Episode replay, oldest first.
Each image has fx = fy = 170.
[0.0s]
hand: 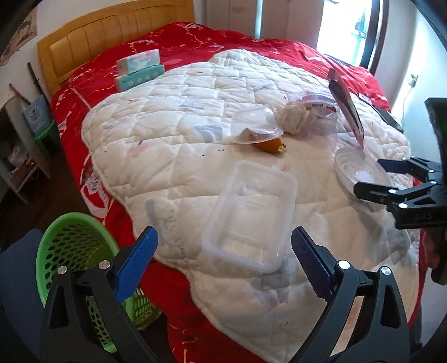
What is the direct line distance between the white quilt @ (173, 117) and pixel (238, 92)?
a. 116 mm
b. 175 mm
b. 175 mm
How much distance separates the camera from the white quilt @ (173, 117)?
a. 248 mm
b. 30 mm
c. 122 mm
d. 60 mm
a. 248 mm
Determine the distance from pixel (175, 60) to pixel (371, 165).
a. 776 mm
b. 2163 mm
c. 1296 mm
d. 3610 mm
a. 776 mm
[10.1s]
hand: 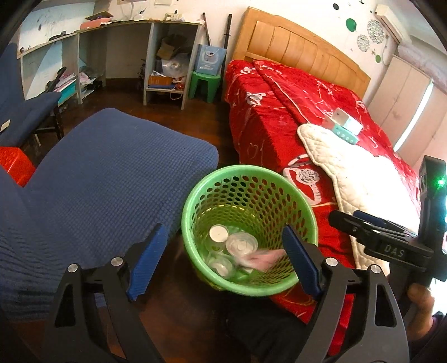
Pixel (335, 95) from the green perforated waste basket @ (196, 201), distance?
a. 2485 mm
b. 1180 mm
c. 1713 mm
c. 1713 mm
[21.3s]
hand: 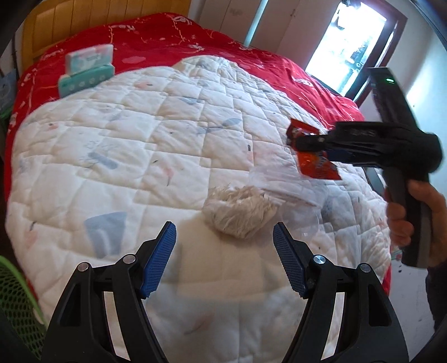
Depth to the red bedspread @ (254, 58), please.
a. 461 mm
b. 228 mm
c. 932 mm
c. 932 mm
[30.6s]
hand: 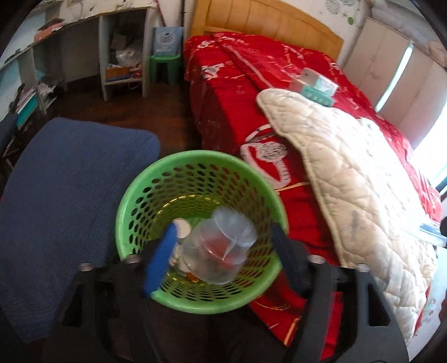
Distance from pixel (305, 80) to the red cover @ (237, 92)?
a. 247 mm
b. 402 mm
a. 247 mm
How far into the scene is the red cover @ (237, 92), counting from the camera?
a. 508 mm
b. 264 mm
a. 508 mm
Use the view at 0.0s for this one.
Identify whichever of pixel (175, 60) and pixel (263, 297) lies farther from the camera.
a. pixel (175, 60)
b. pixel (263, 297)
a. pixel (175, 60)
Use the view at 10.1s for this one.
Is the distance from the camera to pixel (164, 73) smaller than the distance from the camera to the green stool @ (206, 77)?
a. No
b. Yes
b. Yes
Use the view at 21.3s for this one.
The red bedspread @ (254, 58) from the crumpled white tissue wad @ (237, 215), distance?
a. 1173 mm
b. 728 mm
a. 1173 mm
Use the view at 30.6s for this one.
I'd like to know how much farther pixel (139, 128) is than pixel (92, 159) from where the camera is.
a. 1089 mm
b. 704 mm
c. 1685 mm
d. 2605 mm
b. 704 mm
